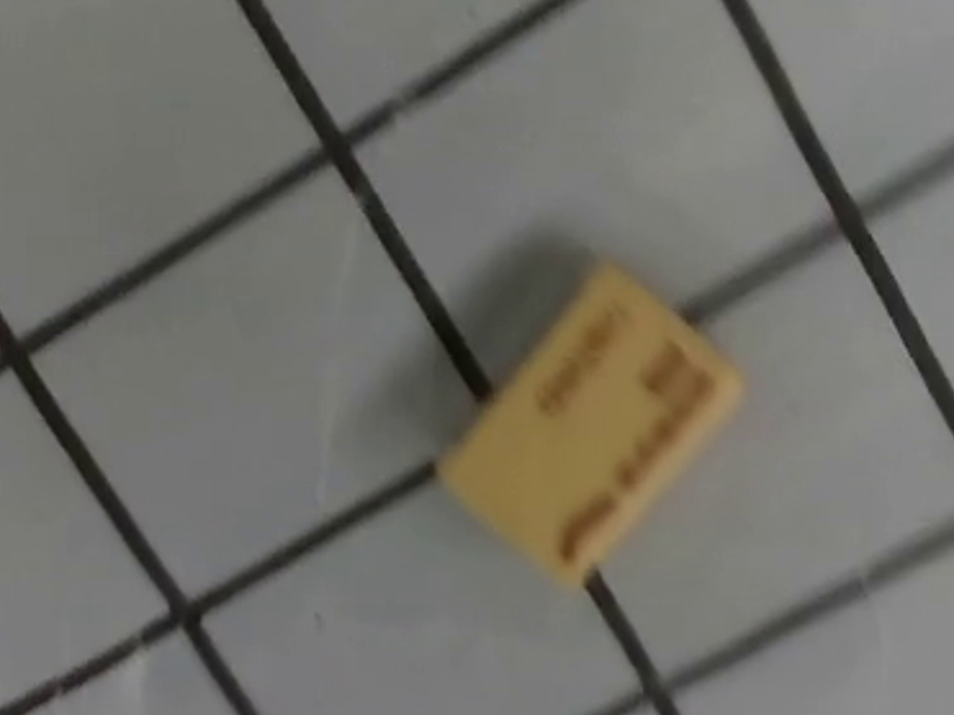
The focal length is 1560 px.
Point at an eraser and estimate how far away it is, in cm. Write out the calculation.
Location: (592, 428)
Endpoints: (499, 536), (681, 319)
Apparent span = sqrt((681 - 499)^2 + (536 - 319)^2) = 283 px
Physical span ≈ 3.6 cm
Distance from the camera = focal length * physical span / apparent span = 1560 * 3.6 / 283 = 19.8 cm
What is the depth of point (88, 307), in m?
0.210
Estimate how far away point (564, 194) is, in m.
0.202
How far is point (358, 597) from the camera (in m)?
0.216
